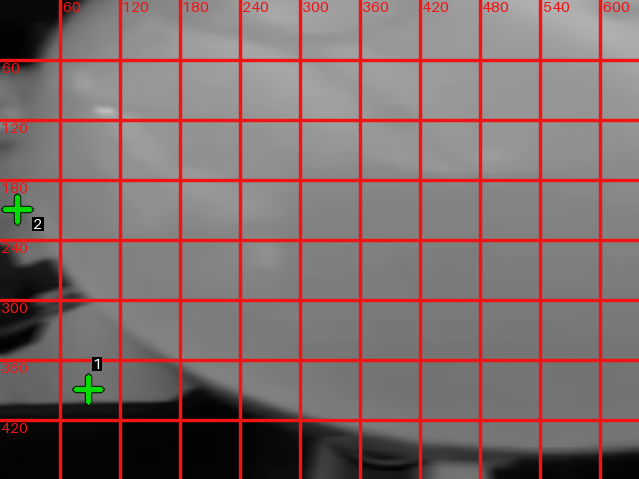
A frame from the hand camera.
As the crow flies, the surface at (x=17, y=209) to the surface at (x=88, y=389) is 15.8 centimeters.
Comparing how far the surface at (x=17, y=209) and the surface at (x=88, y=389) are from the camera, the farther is the surface at (x=17, y=209).
